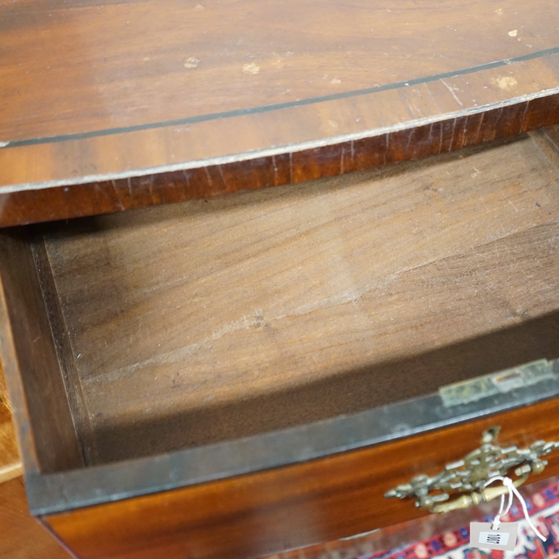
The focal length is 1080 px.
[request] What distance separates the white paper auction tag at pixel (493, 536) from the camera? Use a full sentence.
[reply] From where the picture was taken, the white paper auction tag at pixel (493, 536) is about 80.3cm away.
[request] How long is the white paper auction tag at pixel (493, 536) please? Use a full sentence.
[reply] The estimate for the length of the white paper auction tag at pixel (493, 536) is 3.7cm.
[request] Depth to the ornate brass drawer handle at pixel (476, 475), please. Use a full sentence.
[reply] From the viewpoint of this photo, the ornate brass drawer handle at pixel (476, 475) is 70.7cm away.
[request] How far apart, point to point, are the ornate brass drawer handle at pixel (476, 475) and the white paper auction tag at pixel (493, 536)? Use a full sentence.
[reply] From the ornate brass drawer handle at pixel (476, 475) to the white paper auction tag at pixel (493, 536) it is 11.7cm.
